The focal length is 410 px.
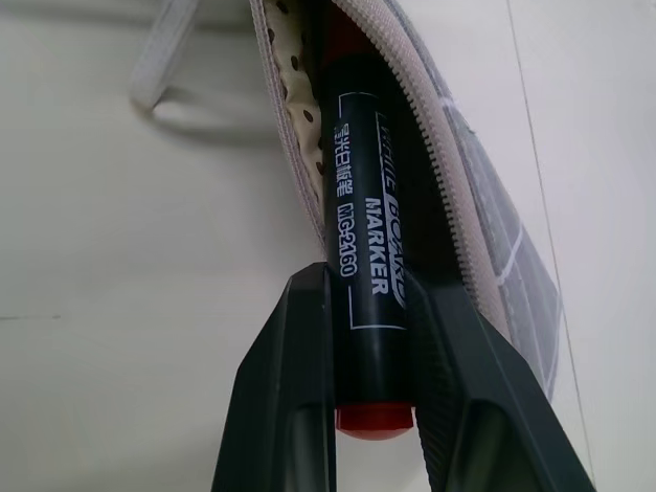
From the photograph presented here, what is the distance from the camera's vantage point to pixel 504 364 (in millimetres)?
64

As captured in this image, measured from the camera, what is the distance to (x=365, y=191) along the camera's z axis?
3.79 inches

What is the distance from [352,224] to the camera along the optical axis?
9.3cm

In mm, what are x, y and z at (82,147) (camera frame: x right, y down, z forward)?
(-77, -31, 128)

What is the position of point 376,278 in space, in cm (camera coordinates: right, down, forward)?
(1.0, 0.7, 8.7)

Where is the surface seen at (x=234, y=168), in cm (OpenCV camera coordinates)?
(-3.5, -2.9, 15.5)

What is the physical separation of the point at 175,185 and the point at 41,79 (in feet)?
0.164

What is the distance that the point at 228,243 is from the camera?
148 mm

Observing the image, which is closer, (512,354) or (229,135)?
(512,354)

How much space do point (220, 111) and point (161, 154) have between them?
0.028 m

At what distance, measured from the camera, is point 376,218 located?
93 mm

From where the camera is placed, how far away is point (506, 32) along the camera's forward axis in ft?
1.039

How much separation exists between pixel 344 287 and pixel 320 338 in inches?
0.85

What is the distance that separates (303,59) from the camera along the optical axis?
0.370 ft

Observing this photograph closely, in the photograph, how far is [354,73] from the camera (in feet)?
0.355

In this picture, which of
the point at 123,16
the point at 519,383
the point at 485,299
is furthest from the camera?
the point at 123,16

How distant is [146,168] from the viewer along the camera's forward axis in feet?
0.454

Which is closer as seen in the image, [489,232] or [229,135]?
[489,232]

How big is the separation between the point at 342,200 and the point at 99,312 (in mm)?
81

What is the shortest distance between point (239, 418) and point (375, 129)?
0.074 m

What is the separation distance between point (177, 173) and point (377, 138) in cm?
7.7

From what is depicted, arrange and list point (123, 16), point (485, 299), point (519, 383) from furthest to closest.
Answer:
point (123, 16), point (485, 299), point (519, 383)

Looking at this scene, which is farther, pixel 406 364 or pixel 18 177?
pixel 18 177
